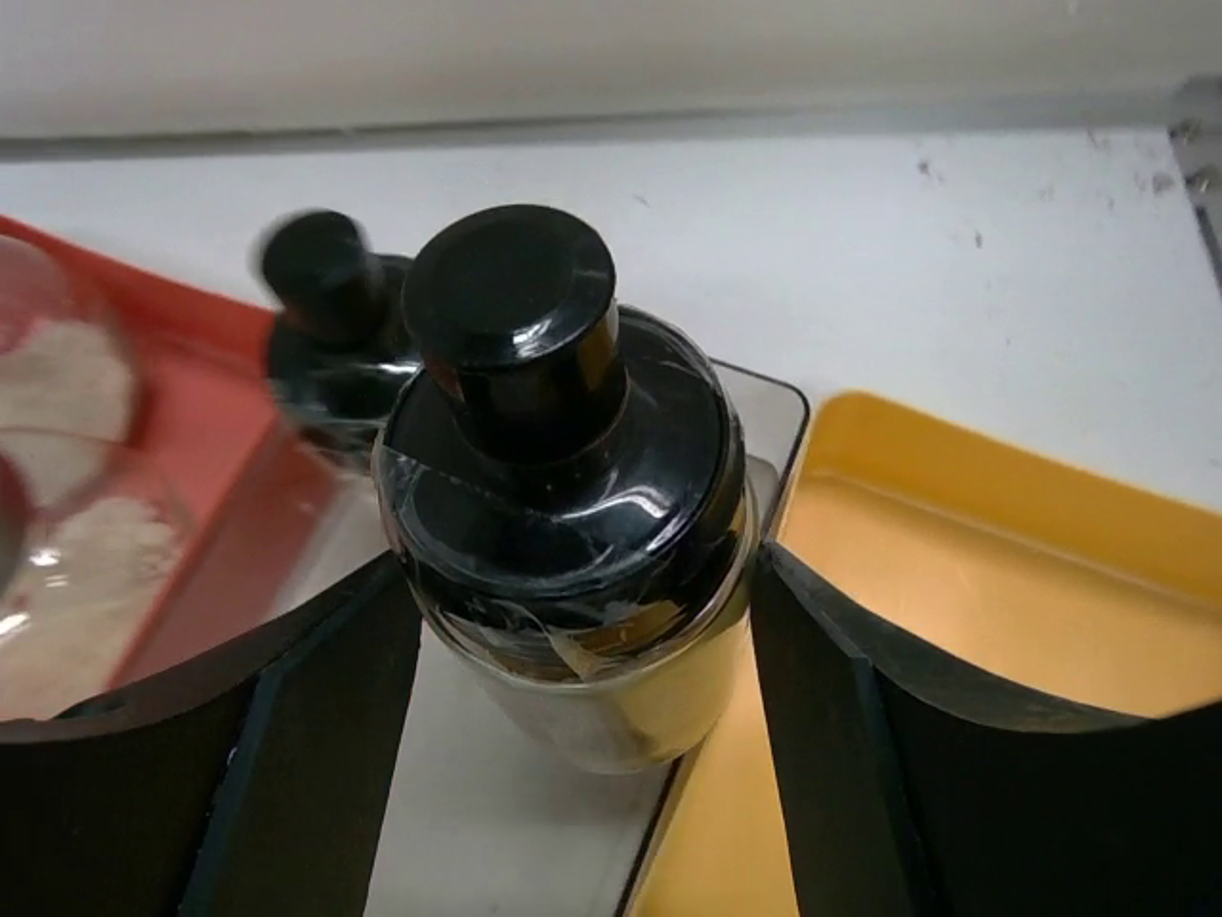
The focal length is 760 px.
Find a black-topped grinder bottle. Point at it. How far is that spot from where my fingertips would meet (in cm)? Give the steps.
Where the fingertips would meet: at (588, 562), depth ≈ 14.9 cm
Black-topped grinder bottle: at (566, 501), depth ≈ 10.3 cm
Ahead = object depth - fingertip depth = 10.3 - 14.9 = -4.6 cm
Right of the fingertips ≈ -0.1 cm
Down from the fingertips ≈ -1.4 cm
Distance = sqrt(ahead^2 + right^2 + down^2) = sqrt((-4.6)^2 + (-0.1)^2 + (-1.4)^2) = 4.8 cm
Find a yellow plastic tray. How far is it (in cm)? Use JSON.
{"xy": [1072, 581], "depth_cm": 26.6}
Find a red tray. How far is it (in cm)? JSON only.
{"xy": [256, 491], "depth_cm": 24.6}
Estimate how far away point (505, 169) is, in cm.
36.5
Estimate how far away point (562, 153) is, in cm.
36.7
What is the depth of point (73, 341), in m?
0.305
